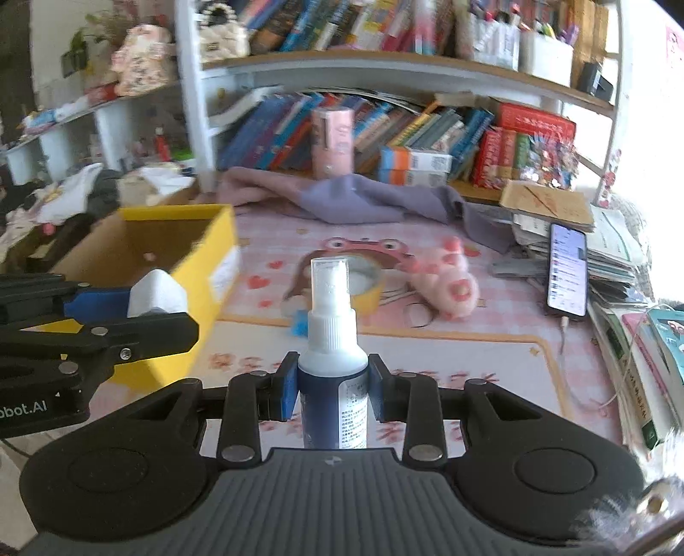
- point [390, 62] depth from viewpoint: 55.1 cm
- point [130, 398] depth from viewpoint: 29.9 cm
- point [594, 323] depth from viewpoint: 35.4 cm
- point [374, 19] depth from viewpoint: 48.0 cm
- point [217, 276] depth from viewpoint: 39.7 cm
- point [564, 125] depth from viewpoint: 52.9 cm
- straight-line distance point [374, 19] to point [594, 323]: 68.7 cm
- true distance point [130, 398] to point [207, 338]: 12.6 cm
